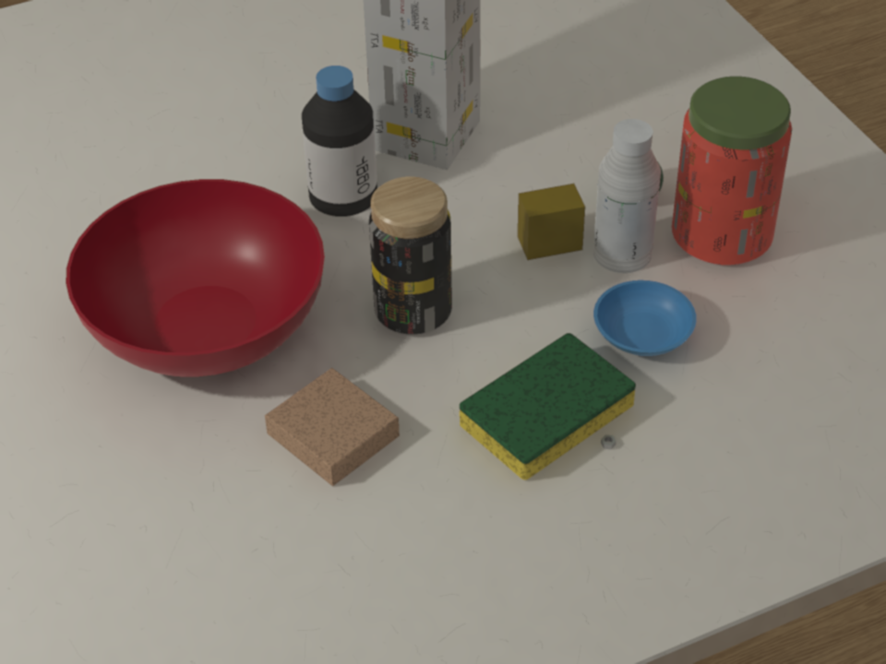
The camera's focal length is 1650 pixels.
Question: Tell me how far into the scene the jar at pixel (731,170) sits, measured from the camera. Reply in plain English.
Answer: The z-distance from the camera to the jar at pixel (731,170) is 1.27 meters.

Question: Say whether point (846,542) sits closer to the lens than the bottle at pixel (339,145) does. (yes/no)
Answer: Yes

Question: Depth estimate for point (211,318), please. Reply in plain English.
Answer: From the lens, point (211,318) is about 1.31 meters away.

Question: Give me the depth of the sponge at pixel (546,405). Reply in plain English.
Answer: The sponge at pixel (546,405) has a depth from the camera of 1.21 meters.

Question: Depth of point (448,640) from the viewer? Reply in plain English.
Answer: Point (448,640) lies at roughly 1.10 meters from the camera.

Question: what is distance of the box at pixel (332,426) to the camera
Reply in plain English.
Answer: The box at pixel (332,426) has a depth from the camera of 1.20 meters.

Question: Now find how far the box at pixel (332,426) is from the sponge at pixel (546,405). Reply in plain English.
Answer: The estimated distance from the box at pixel (332,426) to the sponge at pixel (546,405) is 0.16 meters.

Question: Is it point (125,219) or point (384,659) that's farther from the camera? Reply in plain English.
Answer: From the camera's viewpoint, the farther of point (125,219) and point (384,659) is point (125,219).

